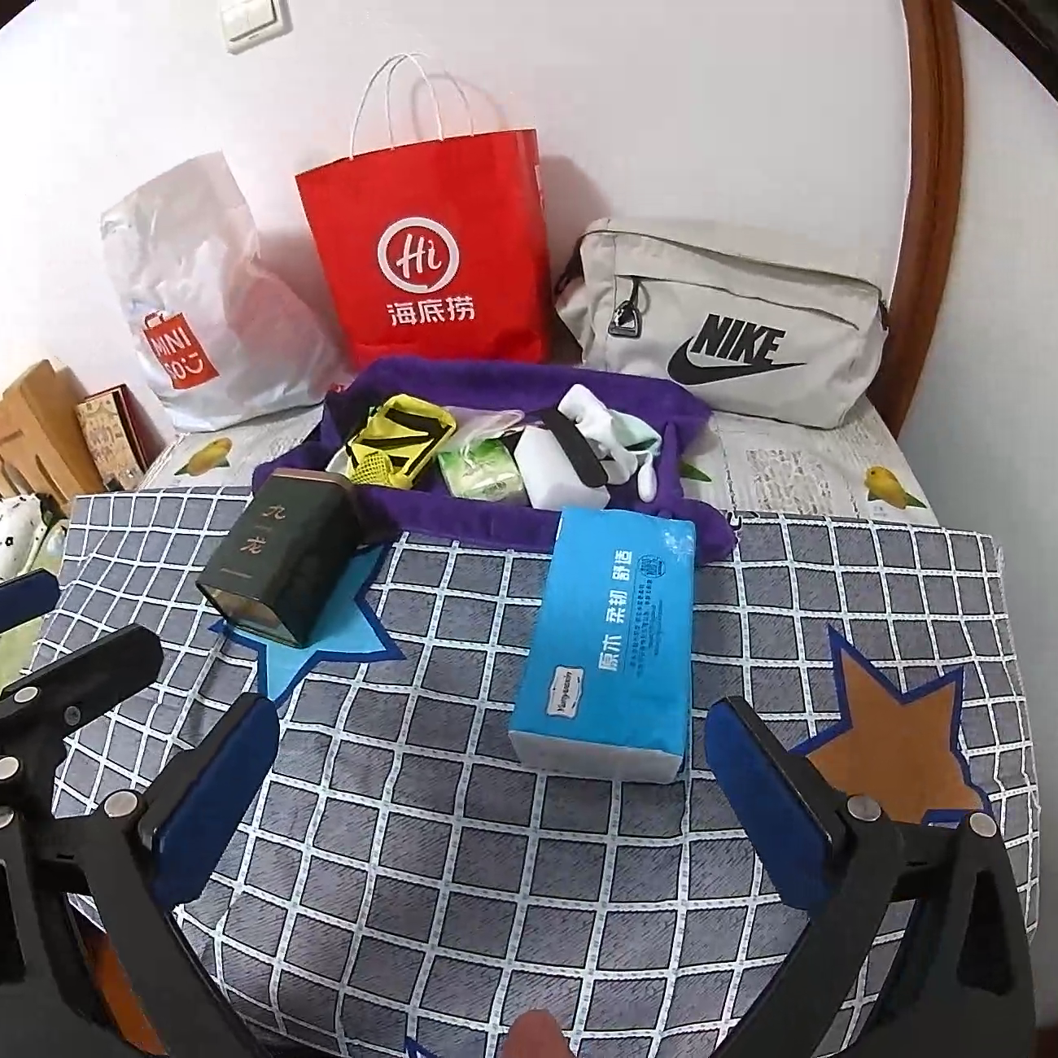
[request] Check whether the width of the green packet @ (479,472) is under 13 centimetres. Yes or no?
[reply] Yes
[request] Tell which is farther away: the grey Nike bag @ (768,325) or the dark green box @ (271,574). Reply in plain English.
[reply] Between the grey Nike bag @ (768,325) and the dark green box @ (271,574), the object deeper in the scene is the grey Nike bag.
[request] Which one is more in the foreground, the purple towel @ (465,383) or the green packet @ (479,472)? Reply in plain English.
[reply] Of the green packet @ (479,472) and the purple towel @ (465,383), the one nearer the lens is the green packet.
